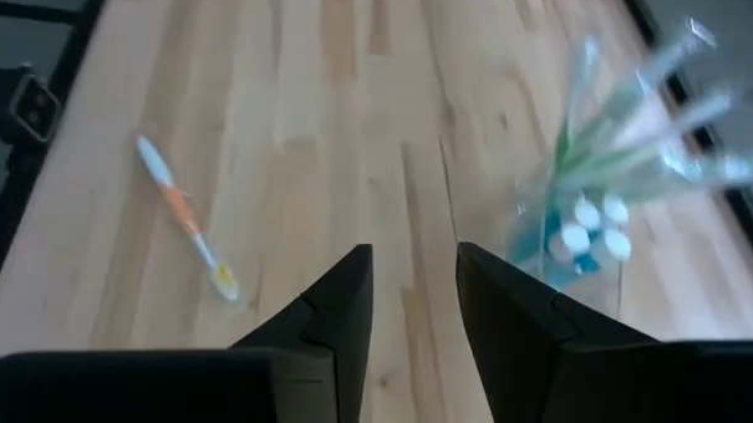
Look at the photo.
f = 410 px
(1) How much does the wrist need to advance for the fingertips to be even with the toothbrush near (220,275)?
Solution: 18.5 centimetres
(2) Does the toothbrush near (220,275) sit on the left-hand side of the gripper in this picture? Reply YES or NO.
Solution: YES
